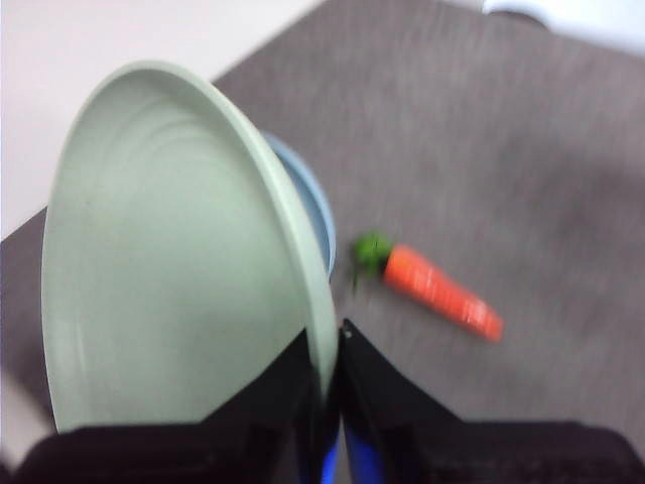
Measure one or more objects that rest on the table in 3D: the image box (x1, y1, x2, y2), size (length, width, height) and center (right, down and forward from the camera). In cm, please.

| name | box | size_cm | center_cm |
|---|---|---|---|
| orange toy carrot | [354, 232, 503, 341] | [17.7, 4.4, 3.3] | [11.4, 4.6, 50.0] |

